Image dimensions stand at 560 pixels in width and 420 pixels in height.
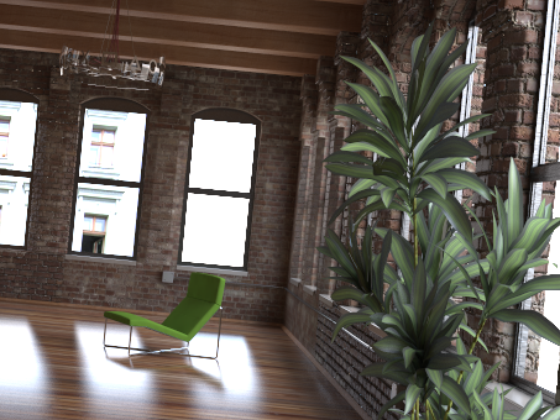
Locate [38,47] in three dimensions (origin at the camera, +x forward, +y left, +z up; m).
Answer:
(12.49, 2.79, 1.88)

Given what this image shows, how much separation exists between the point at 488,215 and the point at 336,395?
3882 mm

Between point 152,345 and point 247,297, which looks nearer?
point 152,345

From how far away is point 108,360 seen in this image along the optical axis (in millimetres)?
9655

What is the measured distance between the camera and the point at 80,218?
1457 centimetres

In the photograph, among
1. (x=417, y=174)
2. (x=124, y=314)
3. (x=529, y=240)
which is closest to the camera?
(x=529, y=240)

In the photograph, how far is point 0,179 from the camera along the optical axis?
1447cm

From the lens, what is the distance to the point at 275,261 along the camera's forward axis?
14.6 m

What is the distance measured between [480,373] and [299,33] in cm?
749

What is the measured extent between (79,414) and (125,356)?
304 cm

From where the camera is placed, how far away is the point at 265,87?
14602mm

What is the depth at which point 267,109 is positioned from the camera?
14.6 metres

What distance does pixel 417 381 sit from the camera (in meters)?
3.85

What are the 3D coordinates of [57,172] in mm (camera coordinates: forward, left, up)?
(14378, 2958, 502)

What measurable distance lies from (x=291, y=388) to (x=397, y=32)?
10.0ft

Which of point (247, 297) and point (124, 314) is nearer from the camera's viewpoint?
point (124, 314)

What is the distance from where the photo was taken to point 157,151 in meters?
14.5

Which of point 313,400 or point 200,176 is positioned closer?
point 313,400

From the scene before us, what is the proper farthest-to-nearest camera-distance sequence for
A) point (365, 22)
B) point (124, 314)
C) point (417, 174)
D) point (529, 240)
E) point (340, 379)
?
point (124, 314), point (340, 379), point (365, 22), point (417, 174), point (529, 240)

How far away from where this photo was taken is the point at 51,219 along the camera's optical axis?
14.4m

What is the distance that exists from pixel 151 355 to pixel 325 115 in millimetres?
3834

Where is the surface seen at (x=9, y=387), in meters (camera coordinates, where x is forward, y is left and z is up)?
(7.70, 1.94, -1.27)

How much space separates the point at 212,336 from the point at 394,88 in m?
8.91
